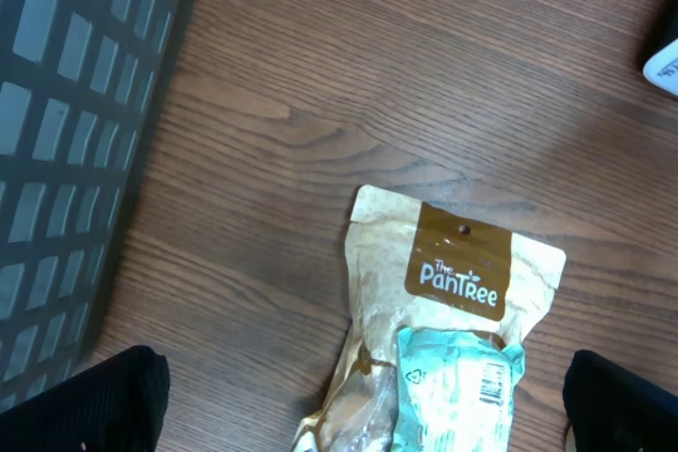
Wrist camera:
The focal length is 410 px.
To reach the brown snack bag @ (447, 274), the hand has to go right.
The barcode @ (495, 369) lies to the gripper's right.
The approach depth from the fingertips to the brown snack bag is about 0.148 meters.
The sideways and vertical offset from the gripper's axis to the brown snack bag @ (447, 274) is 0.057 meters right and 0.068 meters down.
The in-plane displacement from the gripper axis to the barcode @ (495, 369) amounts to 0.081 meters right and 0.108 meters down.
